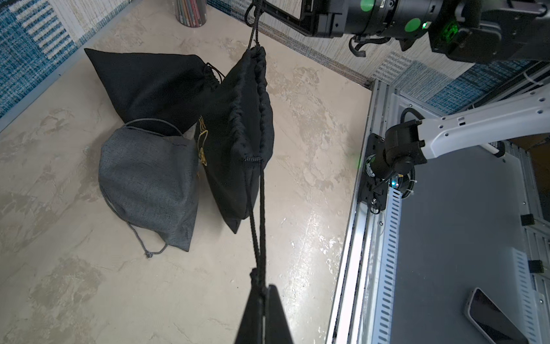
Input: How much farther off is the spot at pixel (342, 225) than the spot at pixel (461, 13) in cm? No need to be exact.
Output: 26 centimetres
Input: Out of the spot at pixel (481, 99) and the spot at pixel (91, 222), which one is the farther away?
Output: the spot at pixel (481, 99)
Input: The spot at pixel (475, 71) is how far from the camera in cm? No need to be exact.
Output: 62 centimetres
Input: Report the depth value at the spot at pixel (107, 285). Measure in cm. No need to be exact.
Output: 35 centimetres
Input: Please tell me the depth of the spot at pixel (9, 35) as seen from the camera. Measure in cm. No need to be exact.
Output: 38 centimetres
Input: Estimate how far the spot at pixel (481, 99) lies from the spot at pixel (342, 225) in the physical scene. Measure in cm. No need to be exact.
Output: 58 centimetres
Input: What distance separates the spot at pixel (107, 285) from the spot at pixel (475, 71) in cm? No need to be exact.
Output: 97 centimetres
